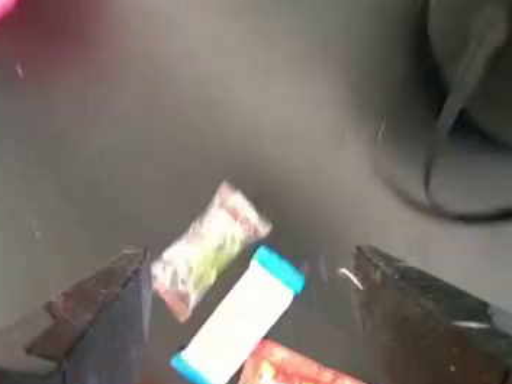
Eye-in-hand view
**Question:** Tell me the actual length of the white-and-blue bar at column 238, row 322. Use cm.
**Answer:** I'd guess 9.5 cm.

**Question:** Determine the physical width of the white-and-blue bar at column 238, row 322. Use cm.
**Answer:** It's about 3.2 cm across.

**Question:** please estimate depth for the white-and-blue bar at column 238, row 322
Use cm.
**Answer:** Roughly 27.9 cm.

